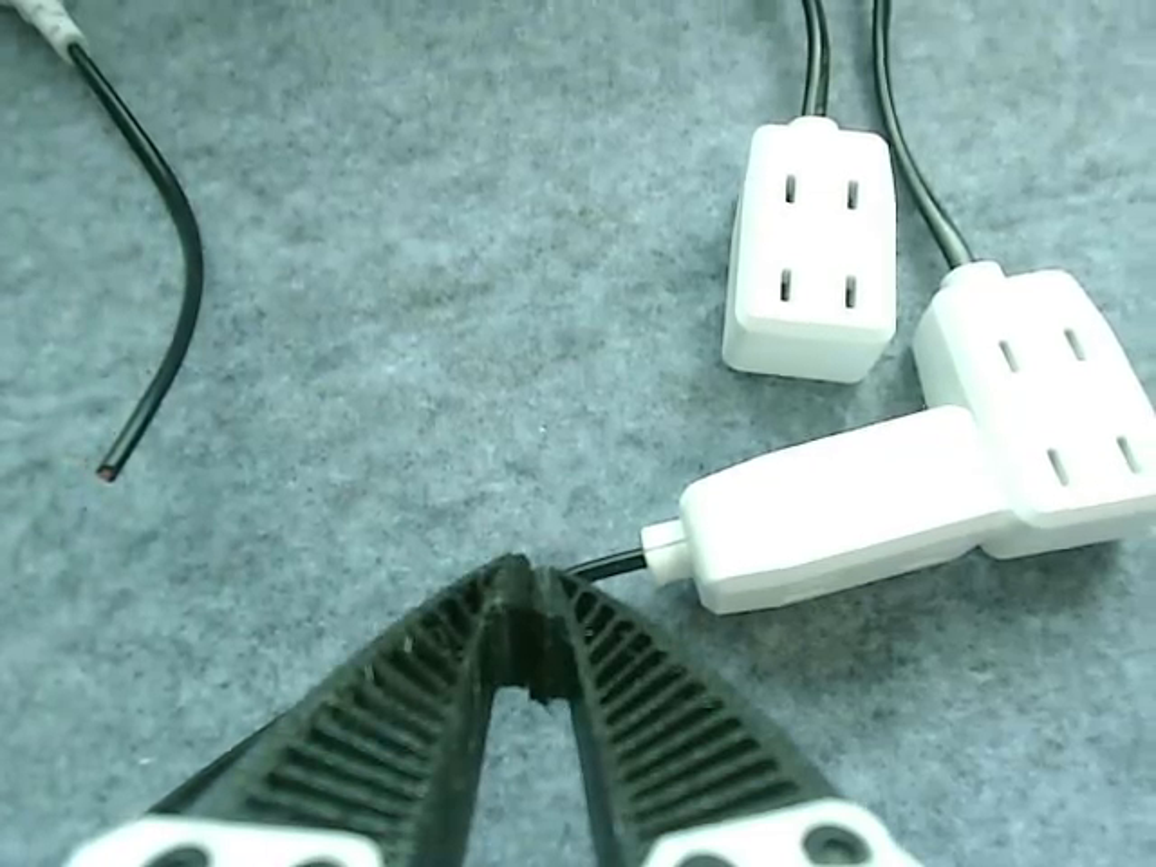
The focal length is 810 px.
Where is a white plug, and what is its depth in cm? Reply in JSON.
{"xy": [813, 242], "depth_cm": 15.4}
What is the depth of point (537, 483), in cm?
16.0
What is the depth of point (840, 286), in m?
0.151
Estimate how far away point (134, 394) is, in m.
0.171
